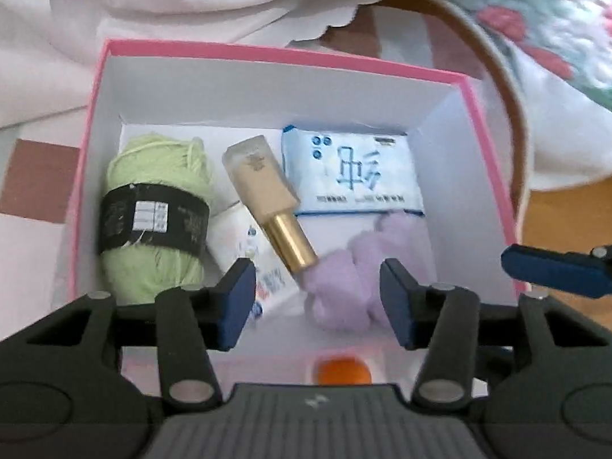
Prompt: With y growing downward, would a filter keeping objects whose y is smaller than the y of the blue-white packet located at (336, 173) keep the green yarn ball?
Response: no

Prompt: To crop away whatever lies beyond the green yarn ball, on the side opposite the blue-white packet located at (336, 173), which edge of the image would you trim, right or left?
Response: left

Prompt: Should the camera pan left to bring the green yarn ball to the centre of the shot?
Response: yes

